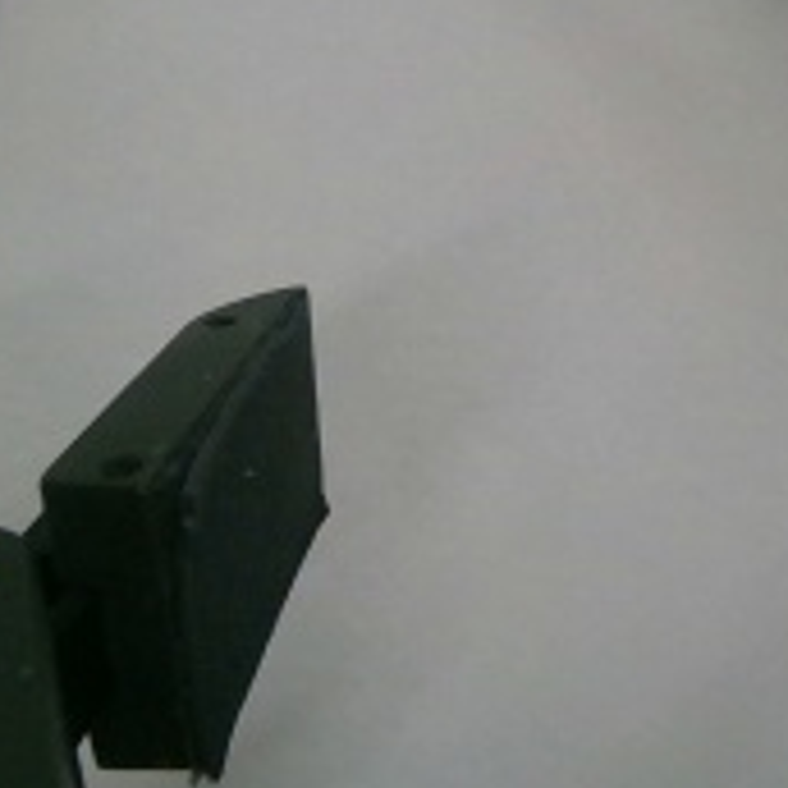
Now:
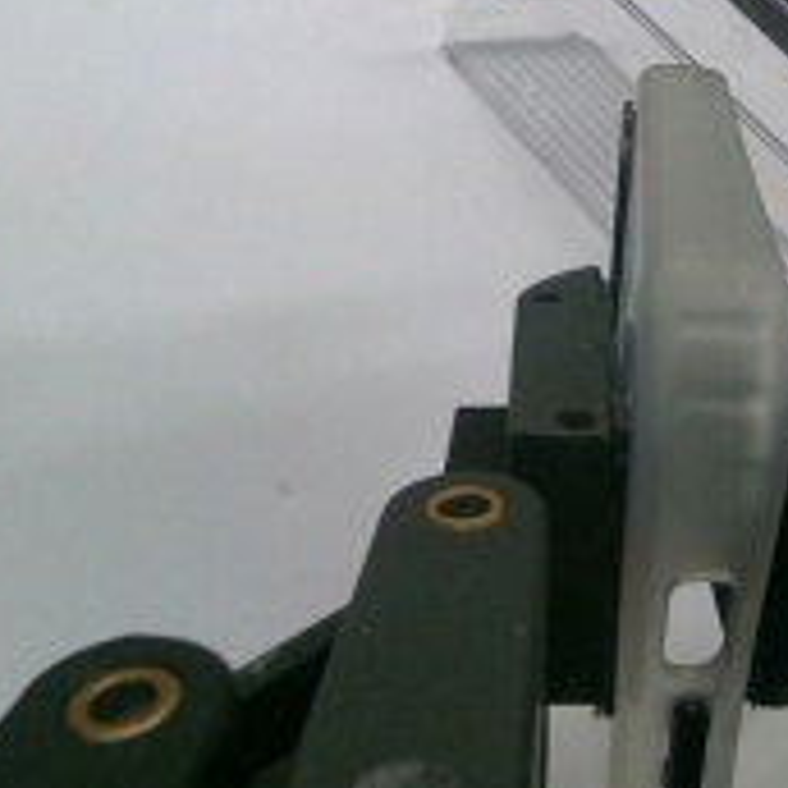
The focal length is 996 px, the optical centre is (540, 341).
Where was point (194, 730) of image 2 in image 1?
on the gripper
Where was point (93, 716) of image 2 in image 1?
on the gripper
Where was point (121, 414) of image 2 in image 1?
out of view
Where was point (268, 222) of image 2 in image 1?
out of view
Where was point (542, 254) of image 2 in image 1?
out of view
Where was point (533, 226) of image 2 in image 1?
out of view
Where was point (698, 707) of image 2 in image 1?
moved
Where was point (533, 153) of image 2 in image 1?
out of view
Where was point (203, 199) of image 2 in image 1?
out of view
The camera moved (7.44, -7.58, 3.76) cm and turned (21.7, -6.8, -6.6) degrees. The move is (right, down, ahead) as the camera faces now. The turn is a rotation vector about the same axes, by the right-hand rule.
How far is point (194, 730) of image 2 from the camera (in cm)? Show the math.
Match in image 1: it moves with the camera, so can't triangulate
Depth ≈ 5.7 cm
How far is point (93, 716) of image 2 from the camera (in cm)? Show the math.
Match in image 1: it moves with the camera, so can't triangulate
Depth ≈ 5.9 cm
